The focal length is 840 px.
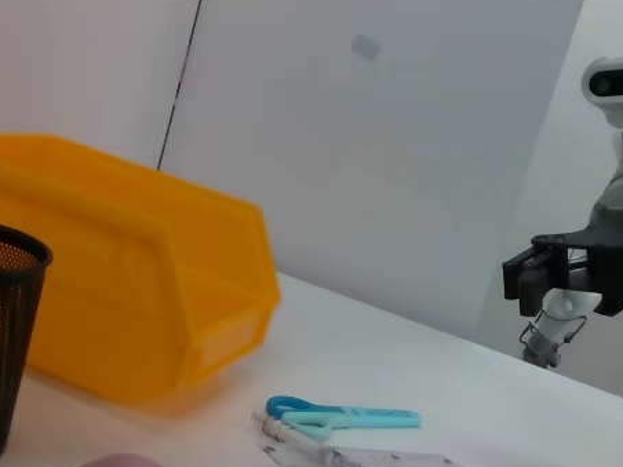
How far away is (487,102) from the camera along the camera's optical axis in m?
0.869

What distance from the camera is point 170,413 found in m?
0.527

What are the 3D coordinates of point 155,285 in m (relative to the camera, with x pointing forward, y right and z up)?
(0.486, -0.090, -0.030)

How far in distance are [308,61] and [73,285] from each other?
485 millimetres

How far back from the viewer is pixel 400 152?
2.959 ft

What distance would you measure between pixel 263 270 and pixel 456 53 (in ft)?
1.282

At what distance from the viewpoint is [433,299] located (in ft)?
2.994

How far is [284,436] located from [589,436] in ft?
0.989

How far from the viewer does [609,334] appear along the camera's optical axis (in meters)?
2.486

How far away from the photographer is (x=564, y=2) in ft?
2.742

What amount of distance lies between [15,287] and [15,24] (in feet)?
1.178

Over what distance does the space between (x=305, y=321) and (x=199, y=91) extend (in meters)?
0.323

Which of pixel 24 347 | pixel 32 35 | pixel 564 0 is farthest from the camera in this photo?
pixel 564 0

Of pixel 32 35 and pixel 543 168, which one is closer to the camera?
pixel 32 35

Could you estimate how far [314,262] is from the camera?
3.100 ft

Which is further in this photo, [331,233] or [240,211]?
[331,233]

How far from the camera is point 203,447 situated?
496mm

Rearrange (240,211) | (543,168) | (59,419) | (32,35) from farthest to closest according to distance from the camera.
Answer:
(543,168) → (32,35) → (240,211) → (59,419)

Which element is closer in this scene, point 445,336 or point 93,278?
point 93,278

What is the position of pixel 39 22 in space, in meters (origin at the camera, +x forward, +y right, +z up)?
(0.704, -0.224, 0.175)

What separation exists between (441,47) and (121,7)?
1.066 ft

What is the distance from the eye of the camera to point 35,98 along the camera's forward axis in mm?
734

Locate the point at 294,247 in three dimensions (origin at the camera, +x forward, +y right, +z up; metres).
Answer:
(0.949, -0.019, -0.016)
